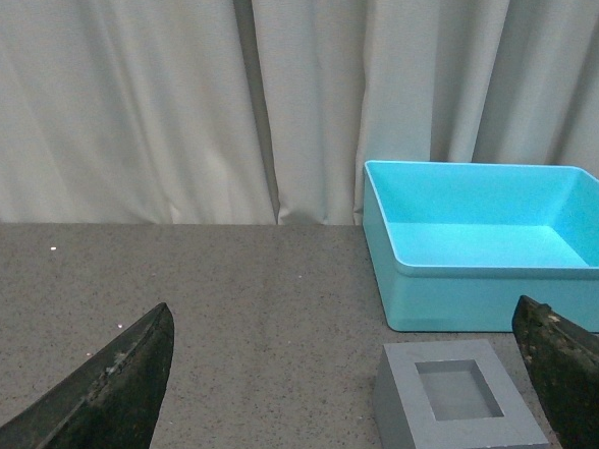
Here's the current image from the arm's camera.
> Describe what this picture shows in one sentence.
An open light-blue bin and a grey block with a square recess sit on a speckled grey-brown surface in front of a pale curtain, with dark gripper fingers at the lower edges.
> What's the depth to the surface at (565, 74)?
0.551 m.
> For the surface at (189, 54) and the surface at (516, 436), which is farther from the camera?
The surface at (189, 54).
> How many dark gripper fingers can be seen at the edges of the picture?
There are two gripper fingers.
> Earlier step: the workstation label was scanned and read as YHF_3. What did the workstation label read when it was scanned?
The workstation label read YHF_3.
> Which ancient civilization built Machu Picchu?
Machu Picchu was built by the Inca.
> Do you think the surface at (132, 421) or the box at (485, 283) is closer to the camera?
The surface at (132, 421).
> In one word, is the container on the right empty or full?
Empty
